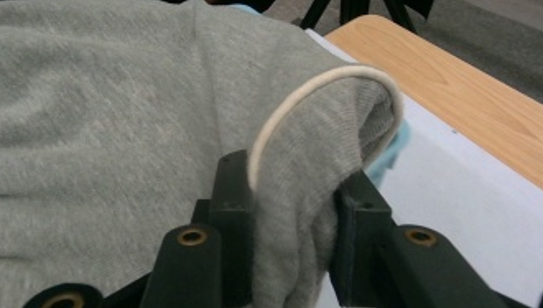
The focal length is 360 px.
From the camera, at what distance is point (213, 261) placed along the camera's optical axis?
0.203ft

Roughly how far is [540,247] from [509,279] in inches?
1.33

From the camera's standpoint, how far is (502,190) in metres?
0.281

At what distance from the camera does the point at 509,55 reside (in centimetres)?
126.9

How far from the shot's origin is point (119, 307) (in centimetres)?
6.1

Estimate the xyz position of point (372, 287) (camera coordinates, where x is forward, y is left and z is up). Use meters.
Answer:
(0.078, -0.022, -0.029)

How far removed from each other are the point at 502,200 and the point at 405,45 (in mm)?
218

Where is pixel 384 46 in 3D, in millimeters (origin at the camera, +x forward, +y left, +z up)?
(424, -130, 124)

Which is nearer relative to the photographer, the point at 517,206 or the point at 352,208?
the point at 352,208

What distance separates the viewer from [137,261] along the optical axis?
0.124m

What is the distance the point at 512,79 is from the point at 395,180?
1.165 m

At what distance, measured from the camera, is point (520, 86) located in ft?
3.886

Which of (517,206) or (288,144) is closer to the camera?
(288,144)

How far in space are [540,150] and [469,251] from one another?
0.442 ft

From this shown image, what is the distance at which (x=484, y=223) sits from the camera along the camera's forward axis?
0.872 ft

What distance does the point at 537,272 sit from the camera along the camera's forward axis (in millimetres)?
243

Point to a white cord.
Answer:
(288, 106)

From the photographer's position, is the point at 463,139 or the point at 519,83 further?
the point at 519,83
